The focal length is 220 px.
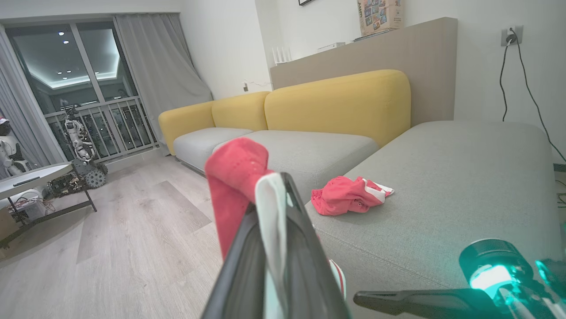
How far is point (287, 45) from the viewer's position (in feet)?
7.97

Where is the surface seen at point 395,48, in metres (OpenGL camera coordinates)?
(0.695, 0.625, -1.291)

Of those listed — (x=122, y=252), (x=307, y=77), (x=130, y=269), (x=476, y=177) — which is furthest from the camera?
(x=307, y=77)

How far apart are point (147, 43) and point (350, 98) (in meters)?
3.29

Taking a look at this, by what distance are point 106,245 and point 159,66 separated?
285.0cm

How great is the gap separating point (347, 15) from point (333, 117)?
1017 millimetres

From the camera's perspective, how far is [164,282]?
941mm

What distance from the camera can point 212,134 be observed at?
2.16 m

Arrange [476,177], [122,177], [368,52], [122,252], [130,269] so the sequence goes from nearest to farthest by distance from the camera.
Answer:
1. [476,177]
2. [130,269]
3. [122,252]
4. [368,52]
5. [122,177]

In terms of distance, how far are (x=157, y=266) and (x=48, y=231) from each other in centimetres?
138.6

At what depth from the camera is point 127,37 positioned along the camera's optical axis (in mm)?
3021

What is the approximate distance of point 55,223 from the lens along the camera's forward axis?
1738mm

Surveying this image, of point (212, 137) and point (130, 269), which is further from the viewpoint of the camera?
point (212, 137)

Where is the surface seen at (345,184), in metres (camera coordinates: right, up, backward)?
(0.163, -0.082, -0.554)

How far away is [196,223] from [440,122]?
1.51 metres

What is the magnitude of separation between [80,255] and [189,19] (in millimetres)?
3321

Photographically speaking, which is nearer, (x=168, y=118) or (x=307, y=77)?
(x=307, y=77)

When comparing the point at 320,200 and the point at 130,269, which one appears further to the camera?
the point at 130,269

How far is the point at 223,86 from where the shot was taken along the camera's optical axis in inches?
126.44

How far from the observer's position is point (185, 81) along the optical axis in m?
3.46

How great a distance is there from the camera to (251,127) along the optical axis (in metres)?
2.34

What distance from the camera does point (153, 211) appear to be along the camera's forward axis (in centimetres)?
164.3

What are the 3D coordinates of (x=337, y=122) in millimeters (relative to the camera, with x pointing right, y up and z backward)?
(376, 202, -1459)
